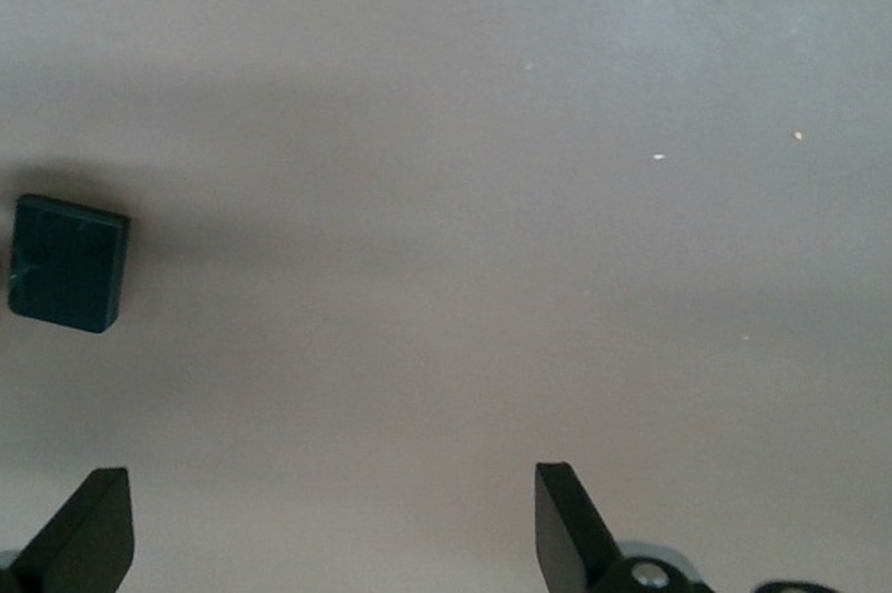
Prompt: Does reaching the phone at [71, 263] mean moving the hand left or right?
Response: Relative to the gripper, the phone at [71, 263] is on the left.

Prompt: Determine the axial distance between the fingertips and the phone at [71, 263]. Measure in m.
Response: Moving straight along its axis, the tool tip reaches the level of the phone at [71, 263] after 0.292 m.

